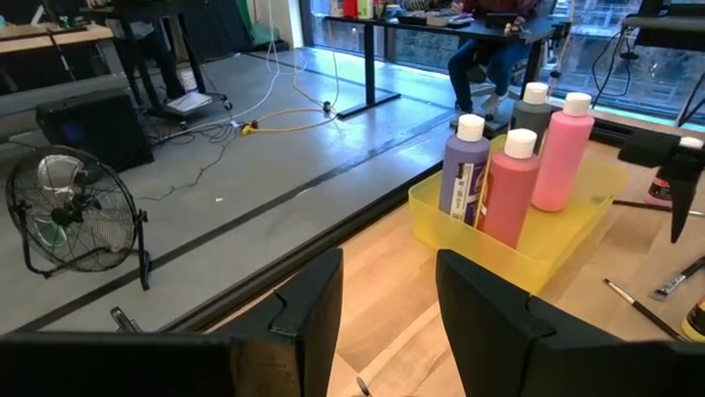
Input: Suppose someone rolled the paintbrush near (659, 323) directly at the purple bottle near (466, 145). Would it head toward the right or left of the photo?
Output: left
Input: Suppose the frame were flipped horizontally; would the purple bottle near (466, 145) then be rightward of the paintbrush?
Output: yes
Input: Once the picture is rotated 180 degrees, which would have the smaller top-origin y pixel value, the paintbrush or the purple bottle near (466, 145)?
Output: the paintbrush
